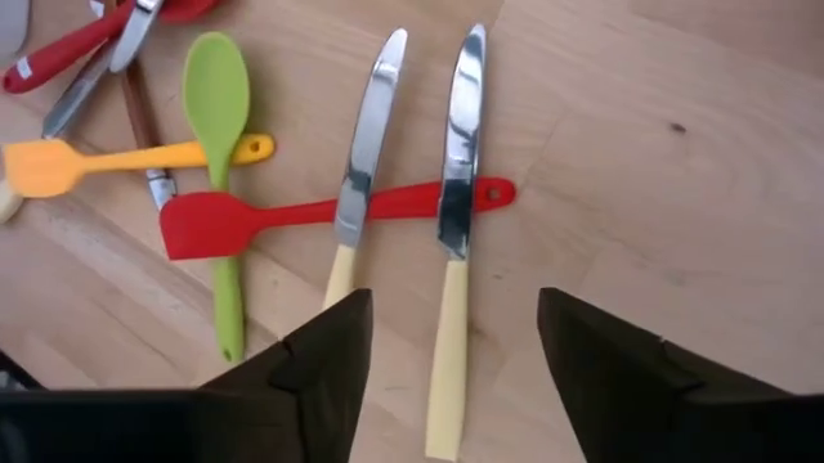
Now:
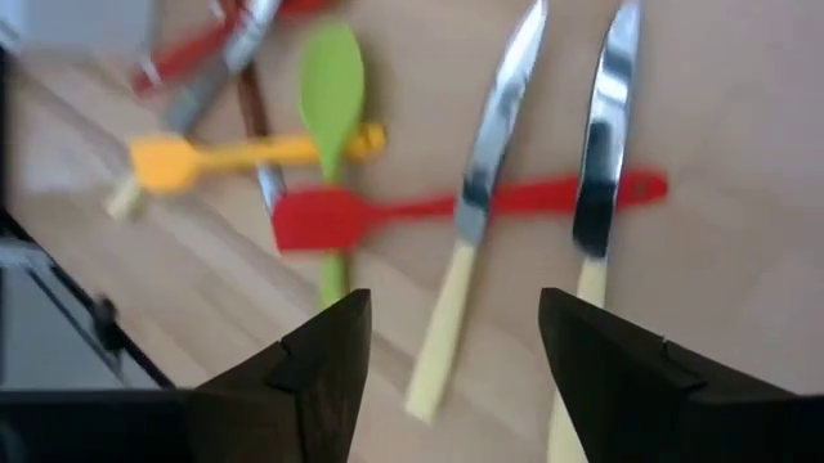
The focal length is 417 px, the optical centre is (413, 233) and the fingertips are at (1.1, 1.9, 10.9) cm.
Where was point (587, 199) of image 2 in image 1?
[449, 204]
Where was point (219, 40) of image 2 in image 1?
[100, 39]
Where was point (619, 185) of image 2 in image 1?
[476, 191]
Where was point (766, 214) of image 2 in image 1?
[591, 215]
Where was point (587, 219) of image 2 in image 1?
[450, 222]
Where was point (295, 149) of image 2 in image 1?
[183, 154]
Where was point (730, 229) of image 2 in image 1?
[564, 229]
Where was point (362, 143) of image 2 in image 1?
[249, 149]
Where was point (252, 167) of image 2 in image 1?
[141, 172]
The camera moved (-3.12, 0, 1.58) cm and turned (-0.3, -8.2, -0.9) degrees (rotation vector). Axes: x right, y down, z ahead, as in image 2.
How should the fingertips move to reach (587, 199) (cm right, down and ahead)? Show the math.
Same point in image 1: (449, 204)
Lens distortion: small
Without the rotation = (449, 204) rotated by (0.3, 8.2, 0.9) degrees = (511, 202)
Shift in x = 511 − 587 = -76 px
Pixels from centre = 511 − 413 = 98 px
Depth = (focal length × move right − pixels from centre × move ahead) ÷ shift = (417 × (-3.12) − 98 × 1.58) ÷ (-76) = (-1301.04 − 154.84) ÷ (-76) = -1455.88 ÷ (-76) = 19.2 cm
Right of the camera = (x − centre x) × depth ÷ focal length = (587 − 413) × 19.2 ÷ 417 = 8.0 cm
Down from the camera = (y − centre y) × depth ÷ focal length = (199 − 233) × 19.2 ÷ 417 = -1.6 cm
Offset = (right, down, depth) − fingertips = (8.0, -1.6, 19.2) − (1.1, 1.9, 10.9) = (6.9, -3.5, 8.3) cm
Between the fingers? no
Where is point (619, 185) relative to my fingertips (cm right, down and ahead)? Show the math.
Same point in image 1: (476, 191)
Lens distortion: small
Without the rotation = (476, 191) rotated by (0.3, 8.2, 0.9) degrees = (540, 189)
Shift in x = 540 − 619 = -79 px
Pixels from centre = 540 − 413 = 127 px
Depth = (focal length × move right − pixels from centre × move ahead) ÷ shift = (417 × (-3.12) − 127 × 1.58) ÷ (-79) = (-1301.04 − 200.66) ÷ (-79) = -1501.7 ÷ (-79) = 19.0 cm
Right of the camera = (x − centre x) × depth ÷ focal length = (619 − 413) × 19.0 ÷ 417 = 9.4 cm
Down from the camera = (y − centre y) × depth ÷ focal length = (185 − 233) × 19.0 ÷ 417 = -2.2 cm
Offset = (right, down, depth) − fingertips = (9.4, -2.2, 19.0) − (1.1, 1.9, 10.9) = (8.3, -4.1, 8.1) cm
Between the fingers? no
